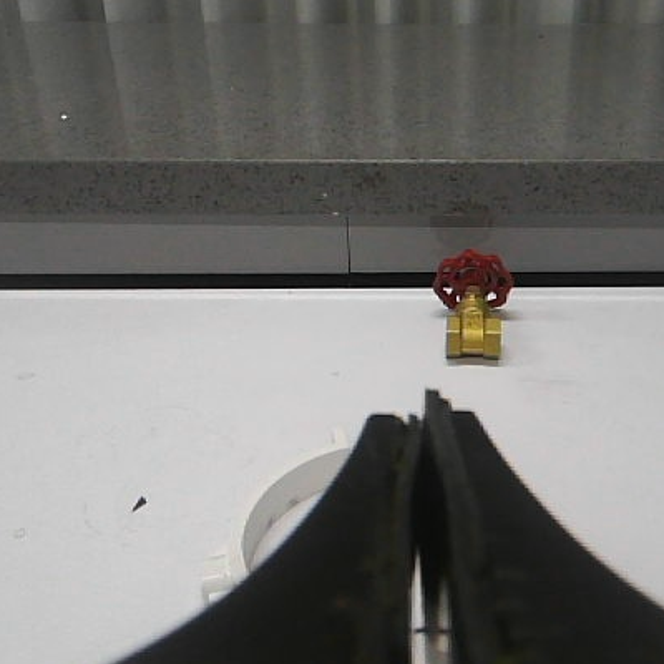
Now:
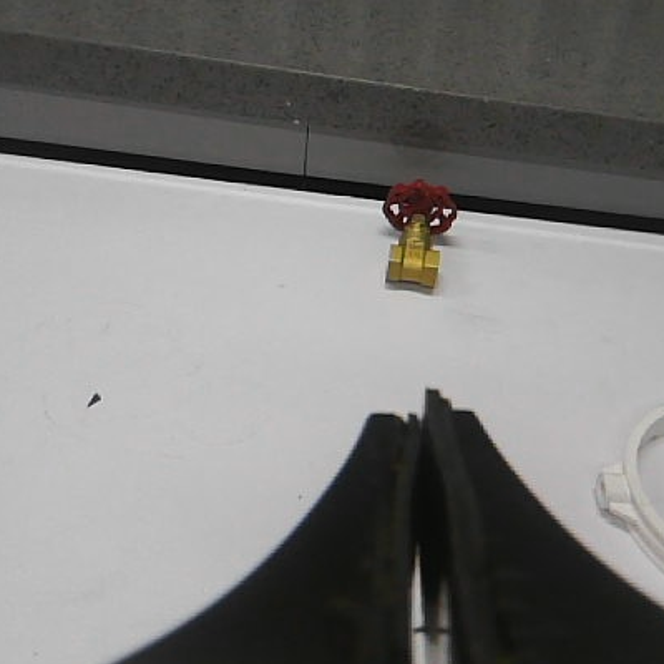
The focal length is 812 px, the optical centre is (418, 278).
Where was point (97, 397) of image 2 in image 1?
[142, 501]
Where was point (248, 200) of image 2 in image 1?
[293, 301]
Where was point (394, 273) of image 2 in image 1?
[454, 346]
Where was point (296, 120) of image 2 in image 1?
[334, 212]
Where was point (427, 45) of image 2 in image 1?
[459, 130]
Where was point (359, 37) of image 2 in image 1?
[390, 131]
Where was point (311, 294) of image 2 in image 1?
[367, 378]
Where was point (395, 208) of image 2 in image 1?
[448, 287]
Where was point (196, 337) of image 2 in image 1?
[248, 431]
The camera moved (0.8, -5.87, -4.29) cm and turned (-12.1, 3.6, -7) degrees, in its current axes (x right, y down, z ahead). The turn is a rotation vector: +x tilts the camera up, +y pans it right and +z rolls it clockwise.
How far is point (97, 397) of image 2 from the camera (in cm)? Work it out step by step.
Match in image 1: (142, 501)
Lens distortion: small
Corrected for the turn = (142, 501) rotated by (12.1, -3.6, 7) degrees = (78, 290)
Parallax in y = 290 - 397 = -107 px
Pixels from centre = 290 - 278 = 12 px
Depth = (focal length * move down - pixels from centre * move ahead) / parallax = (812 * (-5.87) - 12 * (-4.29)) / (-107) = (-4766.44 - (-51.48)) / (-107) = -4714.96 / (-107) = 44.1 cm
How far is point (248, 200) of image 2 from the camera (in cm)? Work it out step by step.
Match in image 1: (293, 301)
Lens distortion: small
Corrected for the turn = (293, 301) rotated by (12.1, -3.6, 7) degrees = (246, 108)
Parallax in y = 108 - 200 = -92 px
Pixels from centre = 108 - 278 = -170 px
Depth = (focal length * move down - pixels from centre * move ahead) / parallax = (812 * (-5.87) - (-170) * (-4.29)) / (-92) = (-4766.44 - 729.3) / (-92) = -5495.74 / (-92) = 59.7 cm
